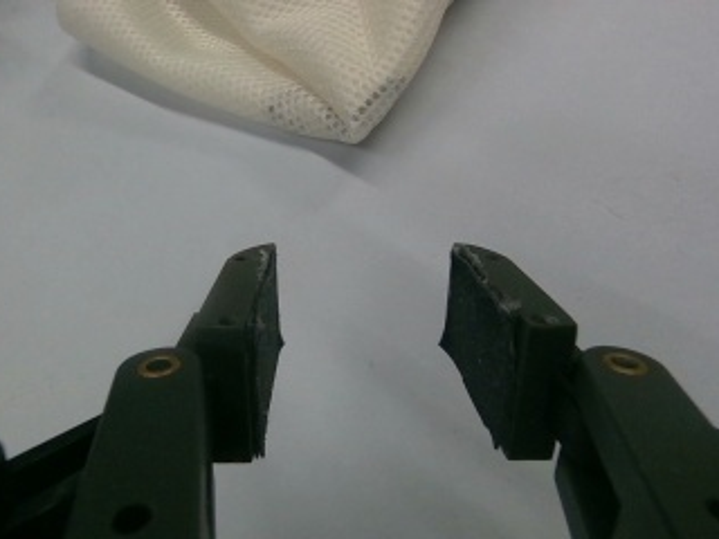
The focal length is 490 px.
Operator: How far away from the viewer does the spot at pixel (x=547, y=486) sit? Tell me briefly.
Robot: Close to 5.2 in.
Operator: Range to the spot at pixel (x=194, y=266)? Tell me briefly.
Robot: Approximately 7.1 in.
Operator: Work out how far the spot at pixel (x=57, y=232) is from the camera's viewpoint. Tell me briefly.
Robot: I'd estimate 7.9 in.
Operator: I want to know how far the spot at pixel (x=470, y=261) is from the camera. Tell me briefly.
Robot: Somewhere near 3.8 in.
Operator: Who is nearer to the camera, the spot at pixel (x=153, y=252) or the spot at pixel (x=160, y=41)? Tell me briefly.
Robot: The spot at pixel (x=153, y=252) sits closer.
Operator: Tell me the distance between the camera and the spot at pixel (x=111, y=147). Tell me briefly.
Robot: Its depth is about 8.7 in.
